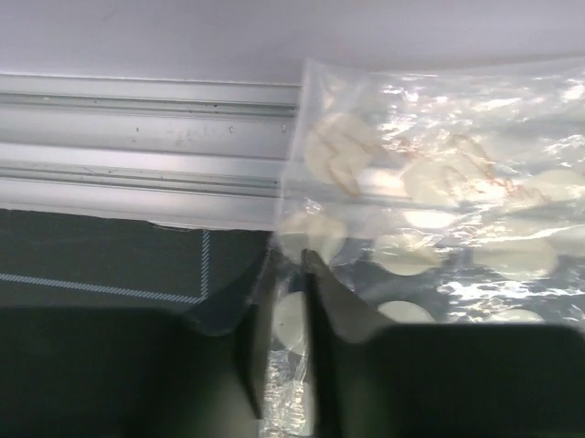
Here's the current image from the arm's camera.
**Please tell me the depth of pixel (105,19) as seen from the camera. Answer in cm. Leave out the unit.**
14.4

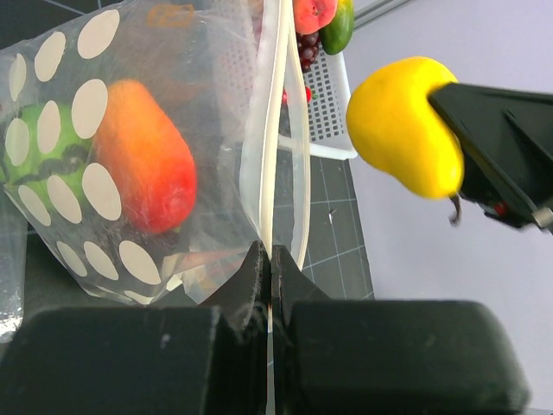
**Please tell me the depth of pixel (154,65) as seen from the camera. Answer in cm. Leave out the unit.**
16.0

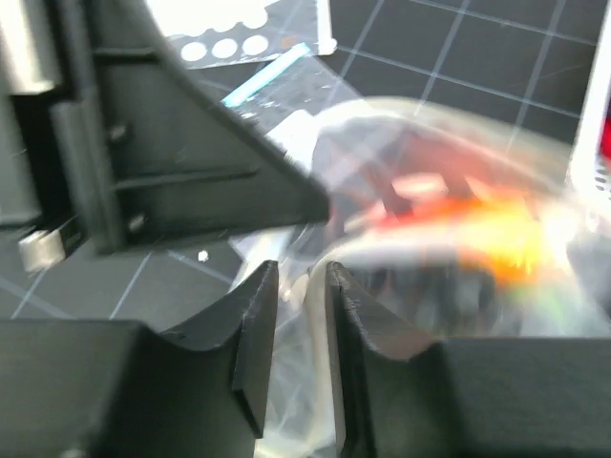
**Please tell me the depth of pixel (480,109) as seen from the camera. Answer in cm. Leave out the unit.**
42.8

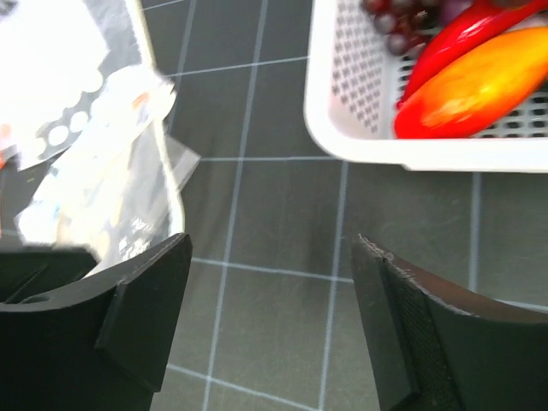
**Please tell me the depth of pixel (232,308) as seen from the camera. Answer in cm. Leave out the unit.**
31.8

